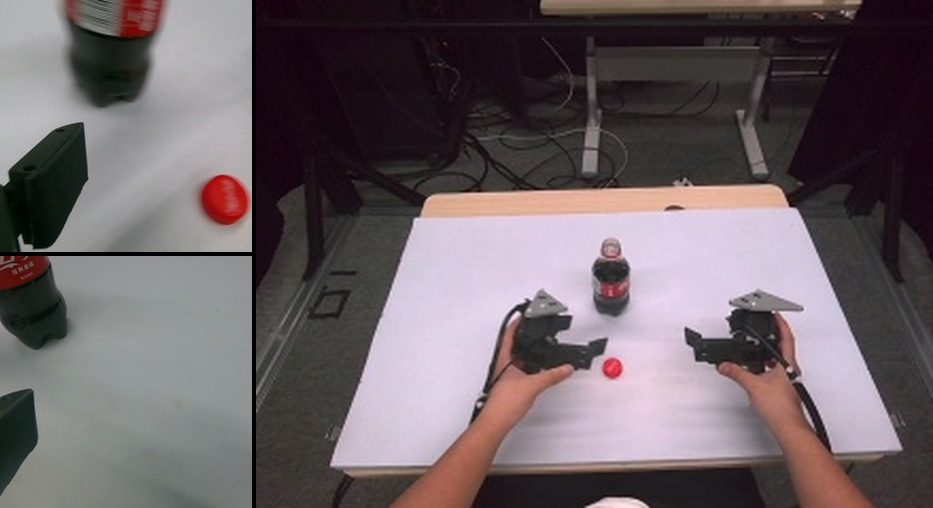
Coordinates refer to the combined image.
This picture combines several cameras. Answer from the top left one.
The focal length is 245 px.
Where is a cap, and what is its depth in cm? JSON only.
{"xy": [225, 199], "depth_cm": 15.8}
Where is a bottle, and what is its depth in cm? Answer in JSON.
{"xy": [108, 62], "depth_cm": 15.6}
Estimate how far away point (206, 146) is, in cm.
18.9
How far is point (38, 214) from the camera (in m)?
0.069
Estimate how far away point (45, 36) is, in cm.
22.0
